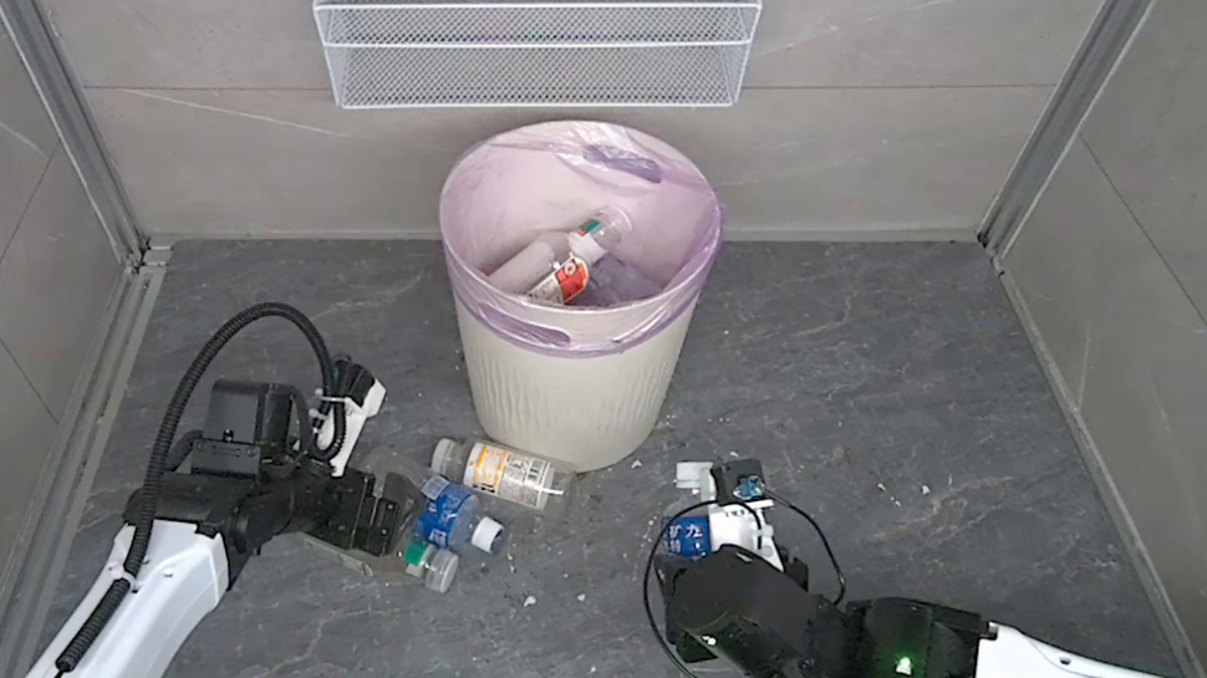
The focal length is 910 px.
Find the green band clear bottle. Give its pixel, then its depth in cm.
(438, 570), 88.5 cm
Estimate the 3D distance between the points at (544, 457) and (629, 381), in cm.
14.7
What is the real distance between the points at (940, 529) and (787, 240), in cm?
43.3
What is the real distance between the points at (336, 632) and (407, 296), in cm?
43.5
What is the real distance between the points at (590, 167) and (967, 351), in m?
0.544
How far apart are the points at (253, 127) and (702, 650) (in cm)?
81.3
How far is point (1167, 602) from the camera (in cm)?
96.5
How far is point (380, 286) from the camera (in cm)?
117.6
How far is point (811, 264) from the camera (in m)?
1.203
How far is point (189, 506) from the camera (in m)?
0.588
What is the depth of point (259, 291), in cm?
117.6
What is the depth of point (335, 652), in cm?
88.3
